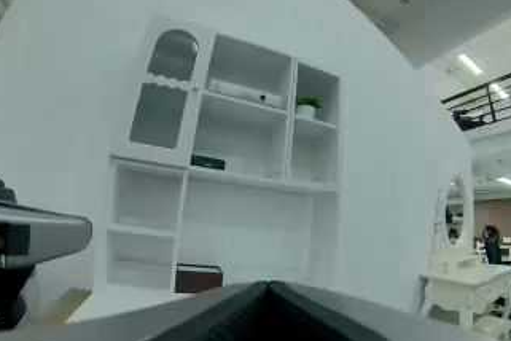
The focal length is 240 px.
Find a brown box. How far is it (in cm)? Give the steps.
Position in the image: (196, 279)
Endpoints: (175, 278), (222, 278)
Size in pixels = 222 - 175 = 47 px
Actual size ≈ 19.1 cm
Distance = focal length · actual size / size in pixels = 240 · 19.1 / 47 = 97.5 cm
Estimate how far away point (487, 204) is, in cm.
336.3
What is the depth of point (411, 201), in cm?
163.3
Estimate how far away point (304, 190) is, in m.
1.155
